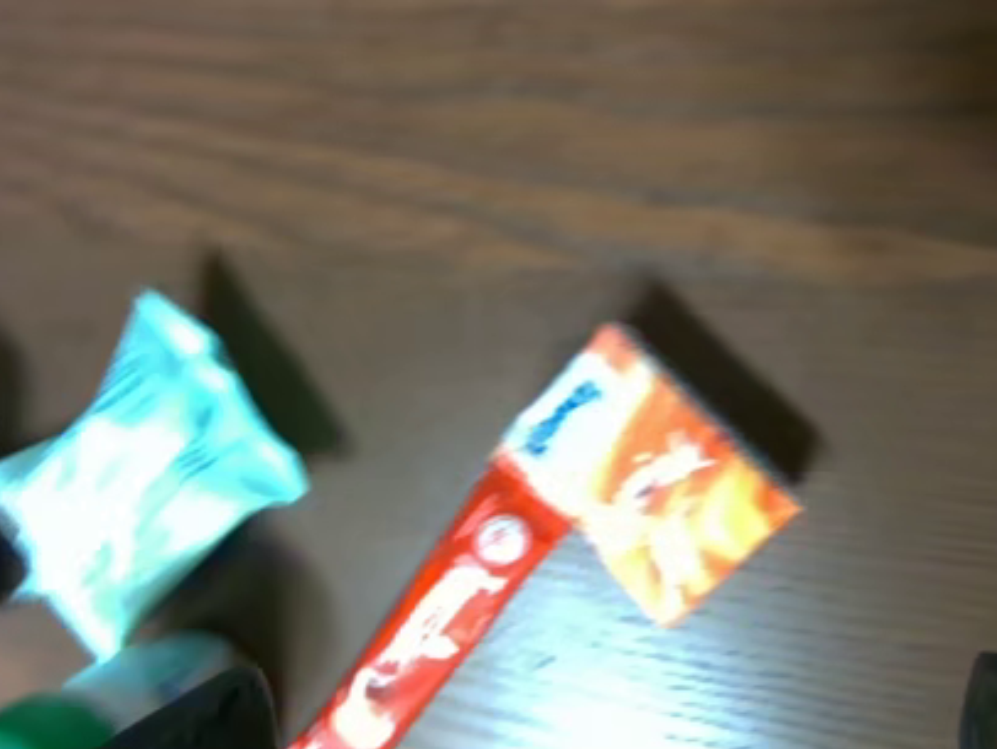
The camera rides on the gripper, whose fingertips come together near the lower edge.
| side offset from the jaws to the pale green wipes pouch | Left 16.0 centimeters. |
| forward distance from the gripper tips along the approach axis to the pale green wipes pouch | 15.8 centimeters. |
